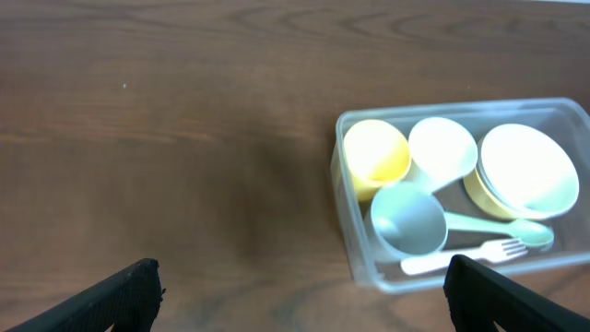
Q: What side-to-side motion aligns the claw with the yellow cup at (378, 157) in centimeters? No need to be exact.
A: right 10
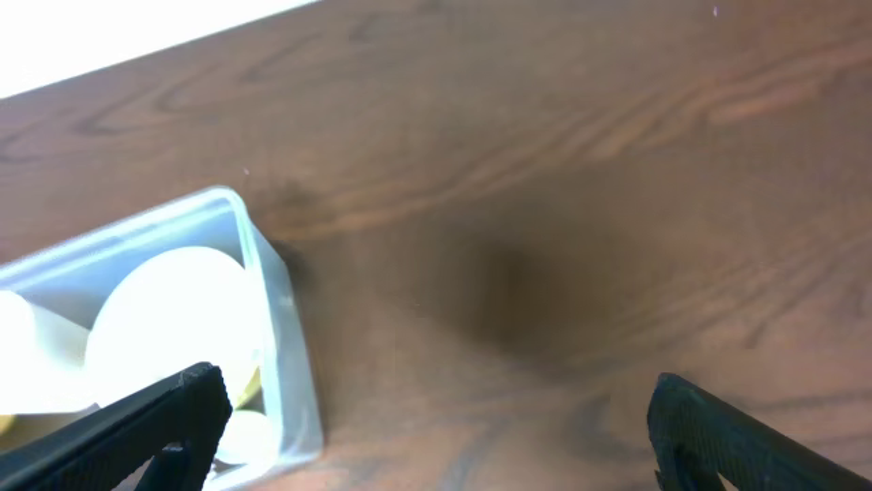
Q: What side-to-side motion aligns the claw with the container at (64, 277) in centimeters? No need to be exact.
A: left 26
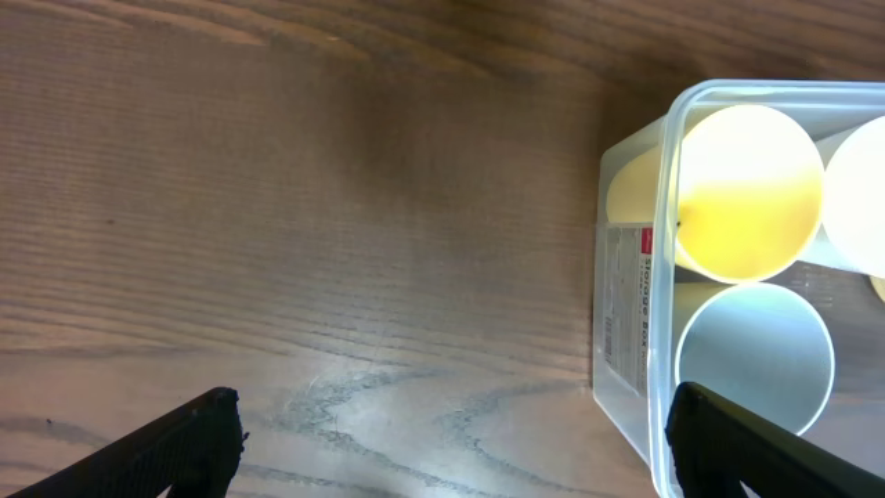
Q: What side-to-side motion aligns the claw with the yellow cup at (751, 165) in centimeters? No need to be exact.
A: right 15
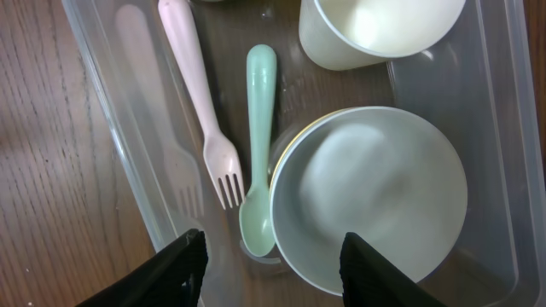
Q: What side-to-side motion aligns the claw with the white cup at (357, 32) in centimeters? No need to be exact.
A: right 7
